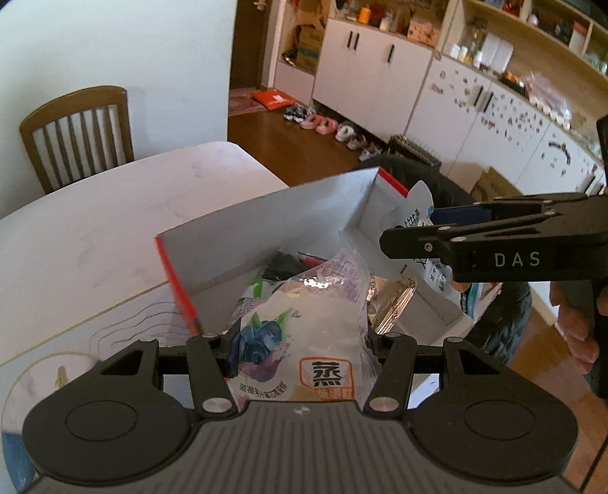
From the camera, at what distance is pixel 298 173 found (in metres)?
1.84

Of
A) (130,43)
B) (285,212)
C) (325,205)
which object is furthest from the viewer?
(130,43)

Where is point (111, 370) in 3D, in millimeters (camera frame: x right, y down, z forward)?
(-59, 37, 69)

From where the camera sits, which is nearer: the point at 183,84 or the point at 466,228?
the point at 466,228

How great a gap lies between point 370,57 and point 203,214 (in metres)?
2.00

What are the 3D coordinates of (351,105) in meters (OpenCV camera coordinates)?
(0.404, -1.183, 2.051)

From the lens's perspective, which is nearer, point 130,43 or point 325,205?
point 325,205

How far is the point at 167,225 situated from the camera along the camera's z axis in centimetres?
37.2

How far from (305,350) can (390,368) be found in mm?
39

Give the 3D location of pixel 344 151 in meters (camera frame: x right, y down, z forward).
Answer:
(0.341, -0.807, 2.144)

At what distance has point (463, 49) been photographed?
126.8cm

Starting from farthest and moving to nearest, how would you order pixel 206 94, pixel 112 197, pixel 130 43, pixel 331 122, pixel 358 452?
pixel 331 122, pixel 206 94, pixel 130 43, pixel 112 197, pixel 358 452

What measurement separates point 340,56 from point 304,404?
2.46m

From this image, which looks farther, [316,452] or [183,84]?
[183,84]

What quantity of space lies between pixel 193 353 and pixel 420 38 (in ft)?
7.24

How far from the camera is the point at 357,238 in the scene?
0.41 metres

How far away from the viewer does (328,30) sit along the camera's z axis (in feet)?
6.04

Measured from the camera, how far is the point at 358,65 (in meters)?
1.80

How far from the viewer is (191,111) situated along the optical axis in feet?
3.48

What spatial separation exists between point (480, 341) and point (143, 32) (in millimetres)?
1306

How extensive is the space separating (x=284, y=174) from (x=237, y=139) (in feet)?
1.82

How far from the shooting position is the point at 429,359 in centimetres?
8.6

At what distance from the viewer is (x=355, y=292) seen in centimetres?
13.0
